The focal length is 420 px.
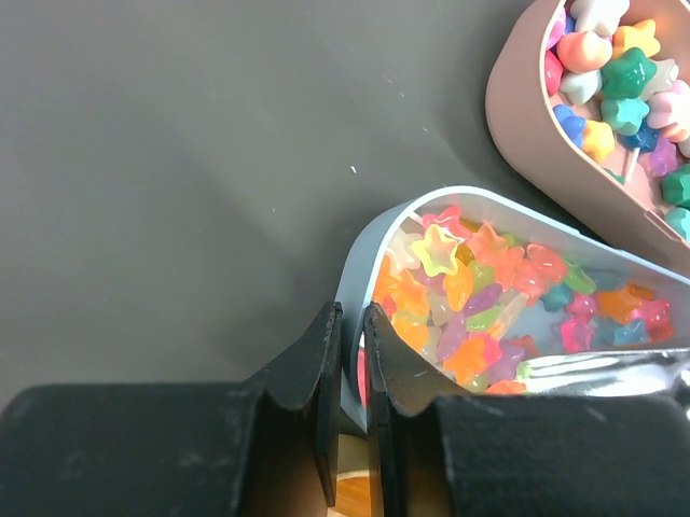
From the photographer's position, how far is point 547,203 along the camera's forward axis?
0.212m

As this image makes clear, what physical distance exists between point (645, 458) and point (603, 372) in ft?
0.583

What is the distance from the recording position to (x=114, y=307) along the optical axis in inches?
5.74

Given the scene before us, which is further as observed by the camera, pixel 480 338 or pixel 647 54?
pixel 647 54

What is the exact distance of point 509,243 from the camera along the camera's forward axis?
0.180 meters

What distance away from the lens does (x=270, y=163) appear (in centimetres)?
16.5

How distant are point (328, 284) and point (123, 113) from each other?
0.321 ft

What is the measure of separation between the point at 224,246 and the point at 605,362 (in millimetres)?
168

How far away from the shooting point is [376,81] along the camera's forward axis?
18.2 centimetres

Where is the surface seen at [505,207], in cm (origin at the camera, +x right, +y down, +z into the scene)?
(5.9, -2.0, 16.1)

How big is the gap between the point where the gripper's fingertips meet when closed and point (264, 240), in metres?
0.046

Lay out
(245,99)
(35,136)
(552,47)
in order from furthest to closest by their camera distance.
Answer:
(552,47) → (245,99) → (35,136)

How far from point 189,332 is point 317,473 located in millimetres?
94

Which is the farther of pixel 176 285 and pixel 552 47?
pixel 552 47

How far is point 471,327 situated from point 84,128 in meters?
0.163

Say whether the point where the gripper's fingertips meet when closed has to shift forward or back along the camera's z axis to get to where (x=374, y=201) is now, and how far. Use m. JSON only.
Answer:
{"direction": "forward", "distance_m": 0.031}

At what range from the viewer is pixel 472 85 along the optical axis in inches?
7.83

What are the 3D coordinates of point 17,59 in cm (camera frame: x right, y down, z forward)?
(-11.0, -6.6, 13.8)

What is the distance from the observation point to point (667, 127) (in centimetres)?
22.2

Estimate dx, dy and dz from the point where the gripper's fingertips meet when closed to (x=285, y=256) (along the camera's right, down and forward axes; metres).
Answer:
(-0.027, -0.020, 0.018)

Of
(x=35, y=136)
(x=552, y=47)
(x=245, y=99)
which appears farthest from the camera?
(x=552, y=47)

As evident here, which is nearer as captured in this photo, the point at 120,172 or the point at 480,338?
the point at 120,172

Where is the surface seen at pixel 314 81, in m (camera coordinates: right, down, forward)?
(-0.015, -0.073, 0.172)

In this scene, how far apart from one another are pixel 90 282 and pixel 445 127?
15.8cm

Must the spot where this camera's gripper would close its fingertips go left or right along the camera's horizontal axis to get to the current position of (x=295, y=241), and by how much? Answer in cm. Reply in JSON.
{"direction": "left", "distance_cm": 2.3}

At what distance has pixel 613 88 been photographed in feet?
0.673

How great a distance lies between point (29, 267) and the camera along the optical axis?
0.451 feet
